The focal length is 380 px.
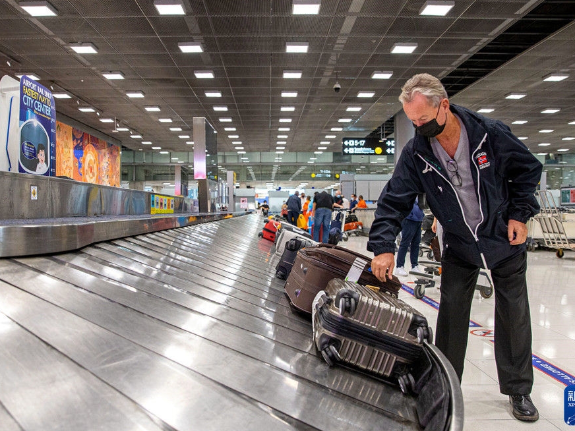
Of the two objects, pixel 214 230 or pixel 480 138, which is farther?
pixel 214 230

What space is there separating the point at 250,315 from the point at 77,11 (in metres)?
7.24

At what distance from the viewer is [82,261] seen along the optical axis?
63.1 inches

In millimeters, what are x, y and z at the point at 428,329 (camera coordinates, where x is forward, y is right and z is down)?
(1323, 487, 396)

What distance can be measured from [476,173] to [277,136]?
1691 cm

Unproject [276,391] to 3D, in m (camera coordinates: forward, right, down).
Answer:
(1.04, -0.03, 0.48)

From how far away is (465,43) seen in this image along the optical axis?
7958 mm

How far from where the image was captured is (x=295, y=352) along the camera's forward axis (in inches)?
53.5

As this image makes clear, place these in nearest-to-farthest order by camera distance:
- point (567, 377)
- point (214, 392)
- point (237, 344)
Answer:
point (214, 392) → point (237, 344) → point (567, 377)

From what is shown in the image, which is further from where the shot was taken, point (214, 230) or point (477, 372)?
point (214, 230)

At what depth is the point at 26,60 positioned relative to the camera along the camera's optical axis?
29.4 feet

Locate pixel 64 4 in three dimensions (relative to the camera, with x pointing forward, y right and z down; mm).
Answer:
(6399, -3743, -3532)

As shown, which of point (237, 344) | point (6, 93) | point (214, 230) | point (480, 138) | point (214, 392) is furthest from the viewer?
point (214, 230)

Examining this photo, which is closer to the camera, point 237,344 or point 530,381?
point 237,344

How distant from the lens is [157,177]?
25.6m

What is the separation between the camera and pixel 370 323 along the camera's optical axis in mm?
1321

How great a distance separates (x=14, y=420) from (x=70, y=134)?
16.5 meters

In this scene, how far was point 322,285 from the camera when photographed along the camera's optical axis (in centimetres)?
177

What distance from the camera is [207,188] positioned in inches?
329

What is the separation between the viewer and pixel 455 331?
1.91m

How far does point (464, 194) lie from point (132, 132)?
17564 millimetres

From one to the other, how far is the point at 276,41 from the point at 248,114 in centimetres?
613

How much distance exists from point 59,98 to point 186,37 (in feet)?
21.4
